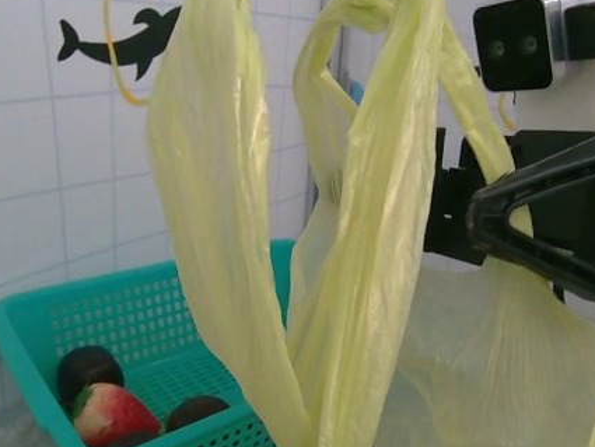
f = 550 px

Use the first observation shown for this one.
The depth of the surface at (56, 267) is 56.2cm.
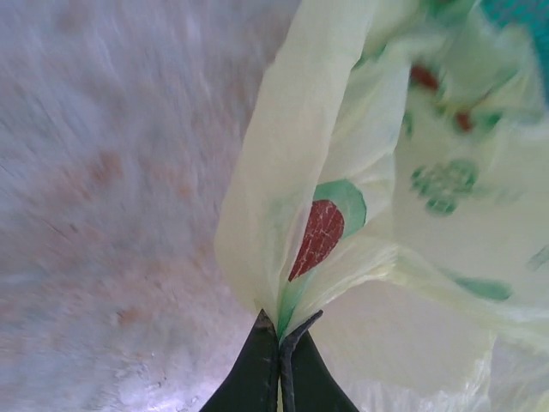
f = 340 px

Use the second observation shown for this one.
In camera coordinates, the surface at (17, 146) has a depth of 12.3cm.
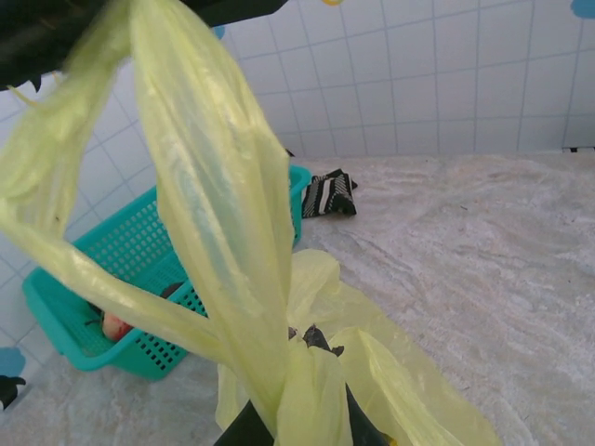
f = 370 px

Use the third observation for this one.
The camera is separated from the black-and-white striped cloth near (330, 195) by 59.0cm.
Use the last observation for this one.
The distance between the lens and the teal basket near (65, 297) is 50.6cm.
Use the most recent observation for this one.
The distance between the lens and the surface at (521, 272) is 40.5cm.
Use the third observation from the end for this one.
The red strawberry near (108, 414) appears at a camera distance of 45.0cm.
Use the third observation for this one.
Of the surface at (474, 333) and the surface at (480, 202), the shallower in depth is the surface at (474, 333).
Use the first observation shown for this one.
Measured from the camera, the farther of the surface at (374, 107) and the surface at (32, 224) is the surface at (32, 224).
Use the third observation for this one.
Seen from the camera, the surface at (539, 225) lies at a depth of 44.8cm.
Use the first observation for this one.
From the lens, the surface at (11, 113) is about 49.3cm away.
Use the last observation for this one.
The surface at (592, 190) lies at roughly 46.8cm from the camera.
